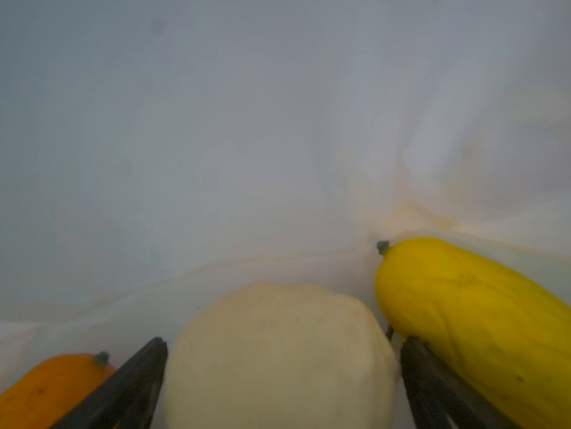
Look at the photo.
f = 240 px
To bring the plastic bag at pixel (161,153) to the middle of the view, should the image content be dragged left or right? right
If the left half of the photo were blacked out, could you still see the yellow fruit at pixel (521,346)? yes
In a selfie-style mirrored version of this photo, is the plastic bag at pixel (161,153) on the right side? yes
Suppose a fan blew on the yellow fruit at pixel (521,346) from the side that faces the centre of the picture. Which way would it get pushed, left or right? right
